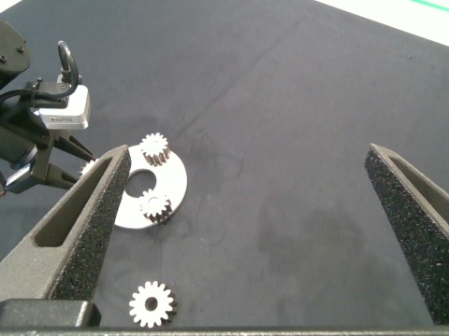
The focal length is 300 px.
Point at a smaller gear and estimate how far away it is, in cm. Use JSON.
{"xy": [154, 148], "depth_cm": 43.1}
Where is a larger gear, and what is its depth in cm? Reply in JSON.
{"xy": [152, 303], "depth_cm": 35.9}
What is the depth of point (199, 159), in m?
0.473
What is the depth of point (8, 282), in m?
0.068
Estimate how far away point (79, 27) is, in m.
0.655
